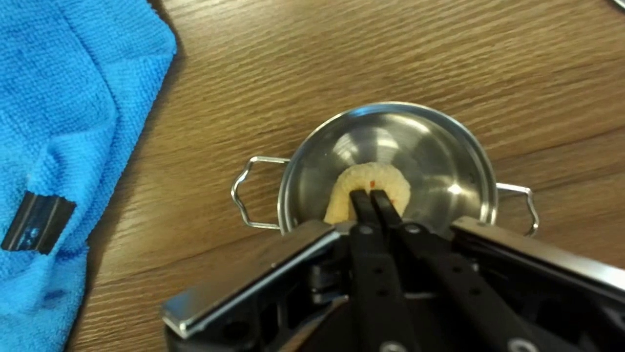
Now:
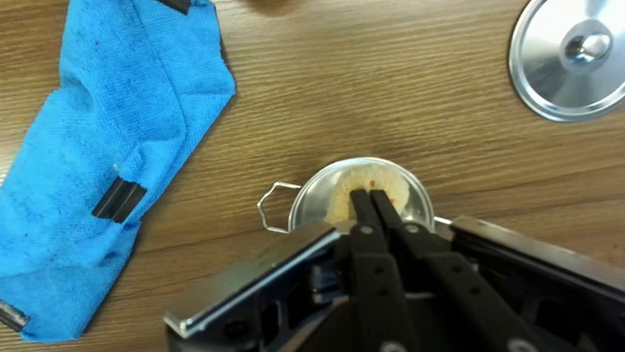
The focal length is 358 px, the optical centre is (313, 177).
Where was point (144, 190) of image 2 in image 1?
[72, 205]
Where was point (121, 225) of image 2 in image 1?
[48, 256]
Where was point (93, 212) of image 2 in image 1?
[3, 244]
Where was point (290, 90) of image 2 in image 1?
[256, 38]
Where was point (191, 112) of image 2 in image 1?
[120, 87]
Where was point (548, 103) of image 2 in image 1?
out of view
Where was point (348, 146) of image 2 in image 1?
[350, 107]
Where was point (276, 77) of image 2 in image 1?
[234, 20]
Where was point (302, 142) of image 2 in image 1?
[284, 111]
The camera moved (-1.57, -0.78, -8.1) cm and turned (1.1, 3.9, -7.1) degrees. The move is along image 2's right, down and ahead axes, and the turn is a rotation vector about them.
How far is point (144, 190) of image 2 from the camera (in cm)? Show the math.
Same point in image 1: (72, 205)
Lens distortion: small
Without the rotation = (72, 205) rotated by (-1.1, -3.9, 7.1) degrees = (32, 180)
Disparity in x = 32 − 144 = -112 px
Pixels from centre = 32 − 313 = -281 px
Depth = (focal length × move right − pixels from centre × move ahead) ÷ disparity = (358 × (-1.57) − (-281) × (-8.1)) ÷ (-112) = (-562.06 − 2276.1) ÷ (-112) = -2838.16 ÷ (-112) = 25.3 cm
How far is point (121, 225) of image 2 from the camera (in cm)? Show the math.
Same point in image 1: (48, 256)
Lens distortion: small
Without the rotation = (48, 256) rotated by (-1.1, -3.9, 7.1) degrees = (-2, 231)
Disparity in x = -2 − 121 = -123 px
Pixels from centre = -2 − 313 = -315 px
Depth = (focal length × move right − pixels from centre × move ahead) ÷ disparity = (358 × (-1.57) − (-315) × (-8.1)) ÷ (-123) = (-562.06 − 2551.5) ÷ (-123) = -3113.56 ÷ (-123) = 25.3 cm
